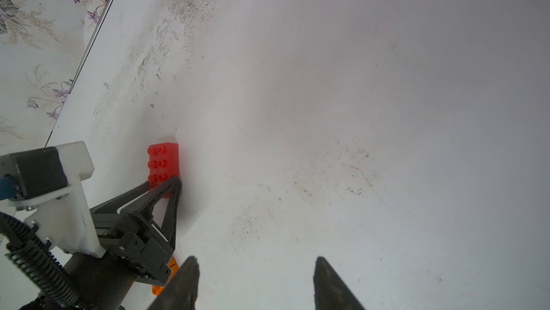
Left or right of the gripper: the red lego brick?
left
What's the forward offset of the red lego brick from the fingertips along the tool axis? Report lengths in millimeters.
170
